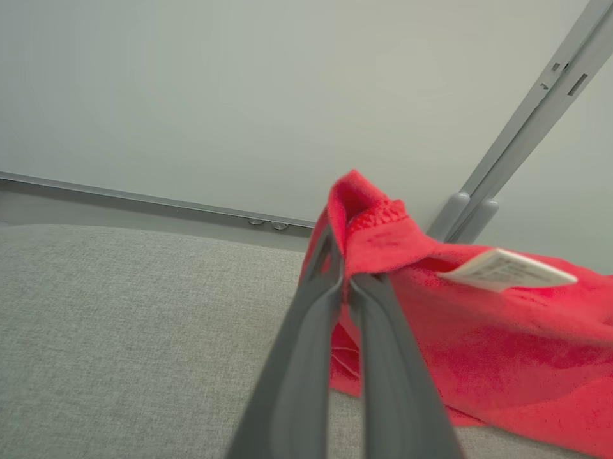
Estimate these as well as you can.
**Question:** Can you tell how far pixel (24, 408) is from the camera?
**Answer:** 182 millimetres

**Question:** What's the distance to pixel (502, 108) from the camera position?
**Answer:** 442 millimetres

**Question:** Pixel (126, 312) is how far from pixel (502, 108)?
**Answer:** 535 millimetres

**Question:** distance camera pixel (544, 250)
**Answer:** 646 millimetres

